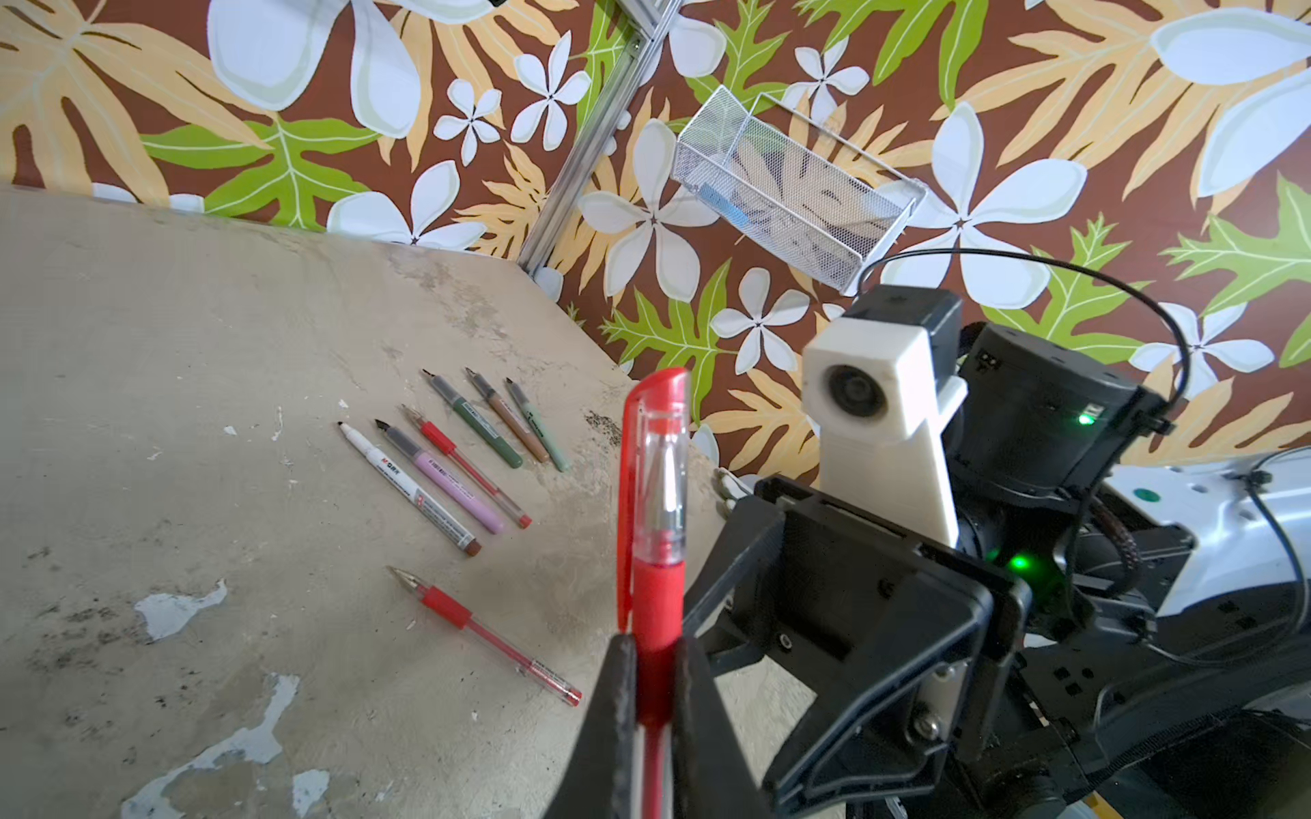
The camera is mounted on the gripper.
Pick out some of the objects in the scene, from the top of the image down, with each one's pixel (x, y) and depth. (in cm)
1. silver wire mesh basket: [829, 224], 61.8 cm
2. purple marker: [422, 459], 34.0 cm
3. white marker: [456, 532], 31.4 cm

